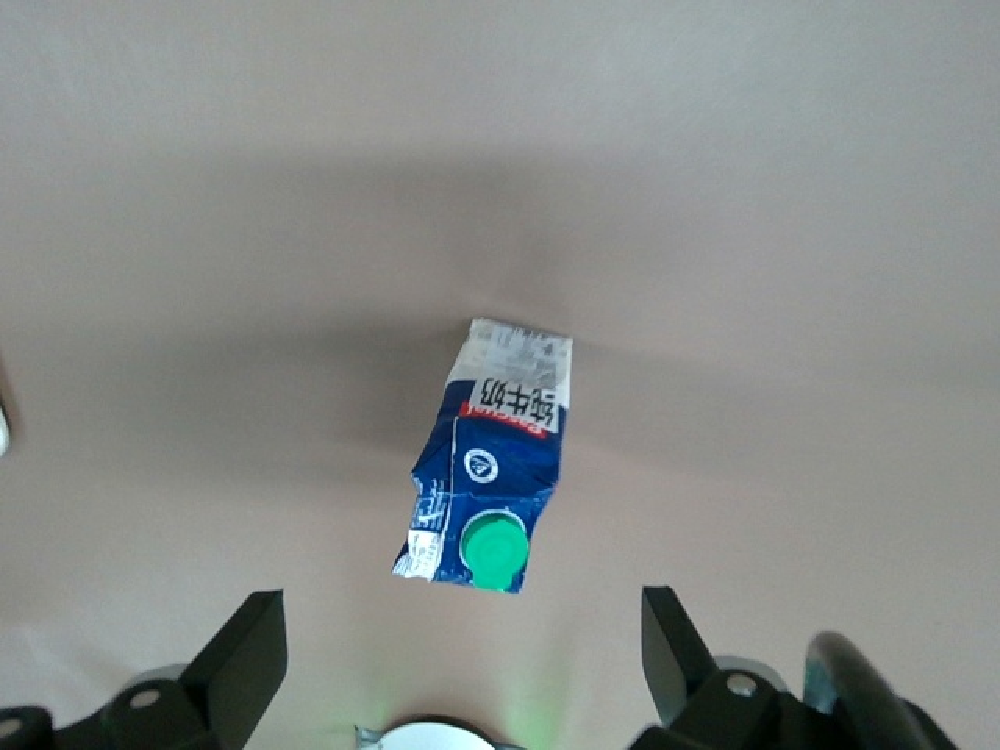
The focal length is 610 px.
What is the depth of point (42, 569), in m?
0.60
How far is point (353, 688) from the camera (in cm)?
63.0
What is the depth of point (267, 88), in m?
0.40
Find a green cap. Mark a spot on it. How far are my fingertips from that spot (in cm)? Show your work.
Where the fingertips would meet: at (464, 597), depth ≈ 16.4 cm
Green cap: at (494, 539), depth ≈ 27.7 cm
Forward = object depth - fingertip depth = 27.7 - 16.4 = 11.3 cm
Right of the fingertips ≈ 0.7 cm
Down from the fingertips ≈ 1.5 cm
Total distance = √(forward² + right² + down²) = √(11.3² + 0.7² + 1.5²) = 11.4 cm
